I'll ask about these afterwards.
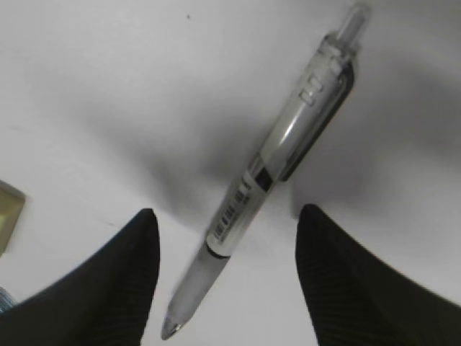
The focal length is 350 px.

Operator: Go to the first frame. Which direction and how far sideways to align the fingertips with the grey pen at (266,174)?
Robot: Right by 1.3 centimeters.
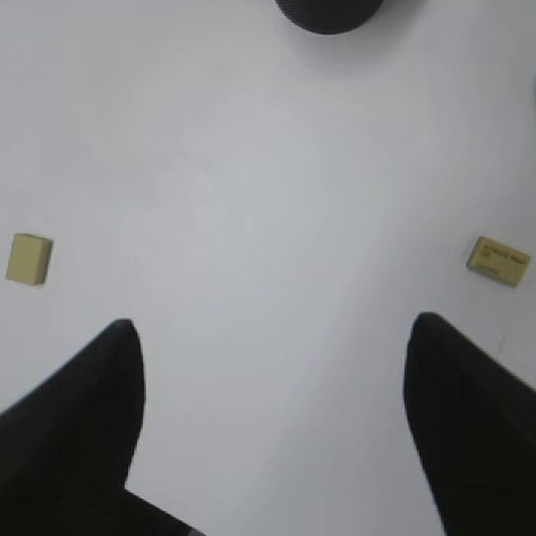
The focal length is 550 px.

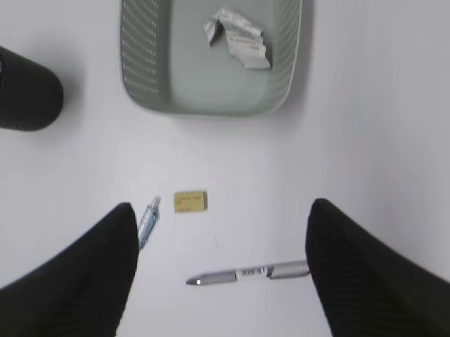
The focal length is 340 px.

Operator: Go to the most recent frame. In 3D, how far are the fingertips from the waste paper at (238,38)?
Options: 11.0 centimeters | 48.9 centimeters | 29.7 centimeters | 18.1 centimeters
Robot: 29.7 centimeters
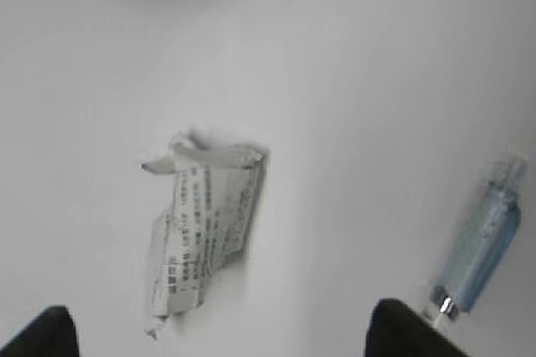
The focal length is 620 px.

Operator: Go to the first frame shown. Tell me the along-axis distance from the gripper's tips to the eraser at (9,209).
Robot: 1.6 centimeters.
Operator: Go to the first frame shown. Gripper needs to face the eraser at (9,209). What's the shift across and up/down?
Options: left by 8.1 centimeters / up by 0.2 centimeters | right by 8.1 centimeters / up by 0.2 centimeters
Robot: left by 8.1 centimeters / up by 0.2 centimeters
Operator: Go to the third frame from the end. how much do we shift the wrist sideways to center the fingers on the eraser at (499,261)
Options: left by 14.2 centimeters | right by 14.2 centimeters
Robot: right by 14.2 centimeters
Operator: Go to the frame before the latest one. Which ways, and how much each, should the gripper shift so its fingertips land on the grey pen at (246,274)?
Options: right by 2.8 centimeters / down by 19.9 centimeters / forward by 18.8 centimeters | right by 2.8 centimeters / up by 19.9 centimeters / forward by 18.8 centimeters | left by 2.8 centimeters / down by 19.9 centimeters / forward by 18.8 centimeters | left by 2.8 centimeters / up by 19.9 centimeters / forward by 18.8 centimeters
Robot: right by 2.8 centimeters / down by 19.9 centimeters / forward by 18.8 centimeters
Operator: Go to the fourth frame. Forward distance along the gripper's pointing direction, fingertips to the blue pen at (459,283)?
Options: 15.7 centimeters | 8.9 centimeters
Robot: 8.9 centimeters
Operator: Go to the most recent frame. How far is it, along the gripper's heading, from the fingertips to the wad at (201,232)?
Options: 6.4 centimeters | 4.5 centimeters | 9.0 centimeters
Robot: 9.0 centimeters
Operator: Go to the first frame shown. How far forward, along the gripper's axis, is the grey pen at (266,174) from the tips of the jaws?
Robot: 0.5 centimeters.
